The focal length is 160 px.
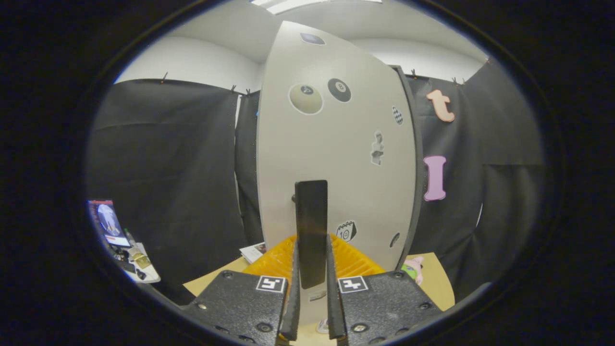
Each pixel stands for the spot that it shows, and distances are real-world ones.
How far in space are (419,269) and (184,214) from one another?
4.420 ft

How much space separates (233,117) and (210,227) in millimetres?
971

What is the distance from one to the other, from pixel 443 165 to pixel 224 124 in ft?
5.143

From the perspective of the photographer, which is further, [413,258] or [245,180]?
[245,180]

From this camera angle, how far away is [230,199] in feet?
3.393

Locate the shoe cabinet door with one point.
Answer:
(336, 158)

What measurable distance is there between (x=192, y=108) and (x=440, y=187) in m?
1.741

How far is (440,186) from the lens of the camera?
0.720m

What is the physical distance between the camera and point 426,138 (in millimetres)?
746

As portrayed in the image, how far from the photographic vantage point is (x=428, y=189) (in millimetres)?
753

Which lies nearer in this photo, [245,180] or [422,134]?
[422,134]

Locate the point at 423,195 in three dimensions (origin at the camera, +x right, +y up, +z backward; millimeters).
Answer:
(688, -151, -769)

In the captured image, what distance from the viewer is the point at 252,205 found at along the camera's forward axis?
1.074 metres

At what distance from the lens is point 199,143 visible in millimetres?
816

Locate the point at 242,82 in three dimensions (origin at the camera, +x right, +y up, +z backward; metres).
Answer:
(-0.775, 1.178, -1.301)

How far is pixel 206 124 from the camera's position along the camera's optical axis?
84.2cm

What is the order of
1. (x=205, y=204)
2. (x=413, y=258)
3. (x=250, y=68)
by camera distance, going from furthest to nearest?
(x=250, y=68)
(x=205, y=204)
(x=413, y=258)

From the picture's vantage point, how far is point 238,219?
1075mm
